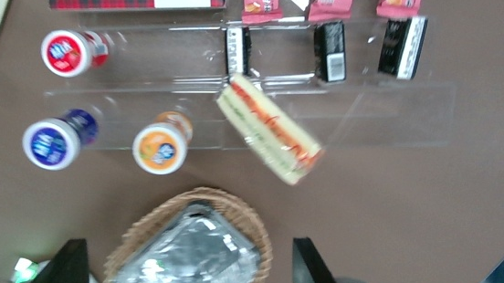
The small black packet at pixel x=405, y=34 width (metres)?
0.048
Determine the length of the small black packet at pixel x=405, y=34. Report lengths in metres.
0.069
